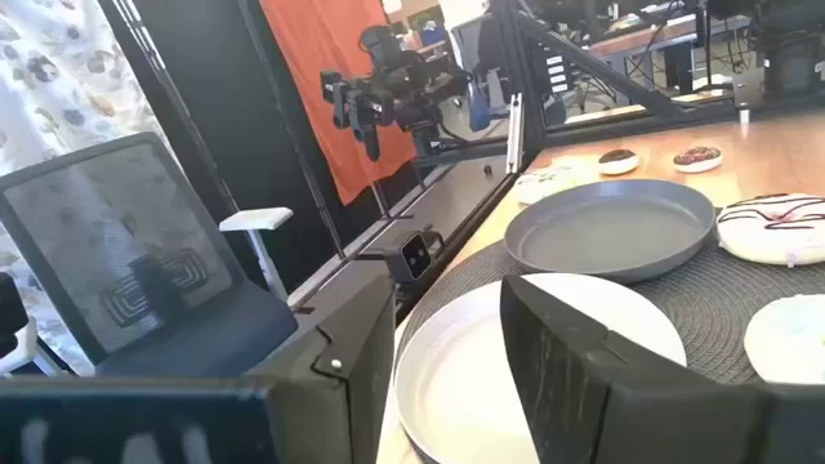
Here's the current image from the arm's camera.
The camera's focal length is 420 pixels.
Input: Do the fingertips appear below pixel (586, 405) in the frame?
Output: no
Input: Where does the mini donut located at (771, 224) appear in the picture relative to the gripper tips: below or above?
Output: above
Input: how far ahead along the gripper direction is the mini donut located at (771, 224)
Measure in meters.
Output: 0.204 m
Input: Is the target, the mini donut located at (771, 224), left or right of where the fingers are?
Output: right
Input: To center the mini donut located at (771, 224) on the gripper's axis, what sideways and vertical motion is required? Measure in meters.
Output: 0.264 m right and 0.050 m down
